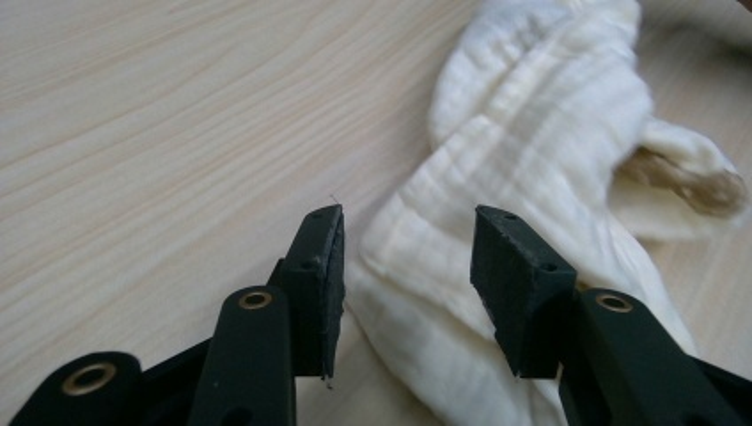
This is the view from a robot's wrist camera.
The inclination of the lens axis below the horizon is 59 deg.
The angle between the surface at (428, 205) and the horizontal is 9 deg.
